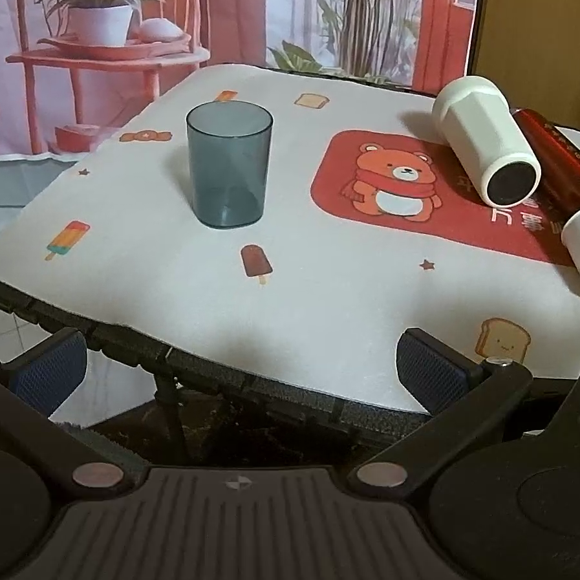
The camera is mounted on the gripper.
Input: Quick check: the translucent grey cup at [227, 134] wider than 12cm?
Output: No
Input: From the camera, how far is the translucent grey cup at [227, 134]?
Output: It's roughly 375mm from the lens.
